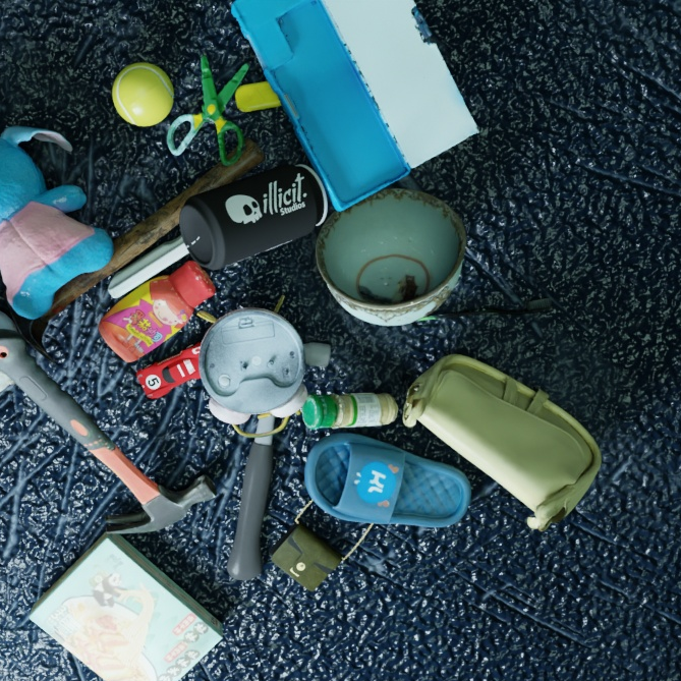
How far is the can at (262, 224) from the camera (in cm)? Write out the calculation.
Opposite edges: (182, 240), (324, 187)
Actual size parallel to the image plane ≈ 16.2 cm
Apparent size = √((324 − 182)² + (240 − 187)²) = 152 px
Focal length ≈ 930 px
Depth = focal length × actual size ÷ apparent size = 930 × 16.2 ÷ 152 = 99.1 cm
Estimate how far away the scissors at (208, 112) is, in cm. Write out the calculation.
Opposite edges: (244, 63), (226, 165)
Actual size parallel to the image plane ≈ 11.3 cm
Apparent size = √((244 − 226)² + (165 − 63)²) = 104 px
Depth = focal length × actual size ÷ apparent size = 930 × 11.3 ÷ 104 = 101.0 cm
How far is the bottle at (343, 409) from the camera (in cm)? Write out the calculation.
Opposite edges: (301, 413), (397, 409)
Actual size parallel to the image plane ≈ 11.2 cm
Apparent size = √((397 − 301)² + (413 − 409)²) = 96 px
Depth = focal length × actual size ÷ apparent size = 930 × 11.2 ÷ 96 = 108.5 cm
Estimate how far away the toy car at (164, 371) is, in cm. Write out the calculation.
Opposite edges: (136, 378), (200, 348)
Actual size parallel to the image plane ≈ 8.3 cm
Apparent size = √((200 − 136)² + (378 − 348)²) = 71 px
Depth = focal length × actual size ÷ apparent size = 930 × 8.3 ÷ 71 = 108.7 cm
